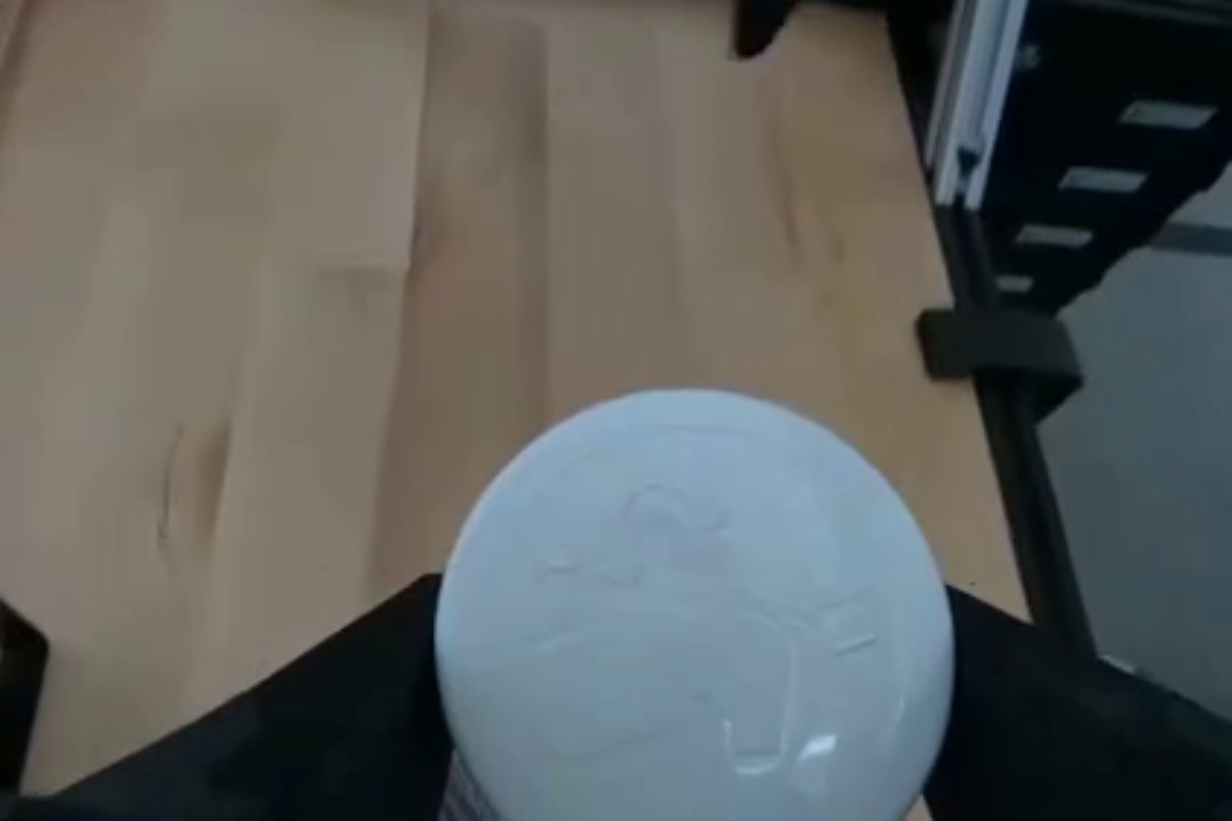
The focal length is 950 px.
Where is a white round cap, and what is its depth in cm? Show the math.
Position in the image: (697, 621)
Edges: (438, 652), (950, 652)
Size in the image = 950 - 438 = 512 px
Actual size ~ 4.8 cm
Distance = focal length * actual size / size in the image = 950 * 4.8 / 512 = 8.9 cm
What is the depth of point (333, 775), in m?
0.066
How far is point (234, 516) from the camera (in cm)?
26.0
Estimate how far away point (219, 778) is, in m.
0.061
